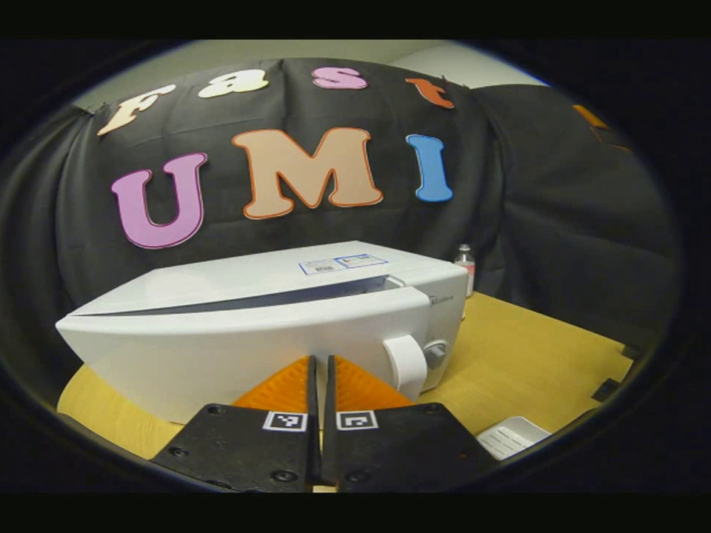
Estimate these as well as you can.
pixel (280,411) camera range: 8 centimetres
straight-line distance the microwave door at (234,348) to pixel (280,411): 7 centimetres
distance camera to the microwave door at (234,348): 13 centimetres
depth offset pixel (499,290) relative to pixel (127,240): 50 centimetres
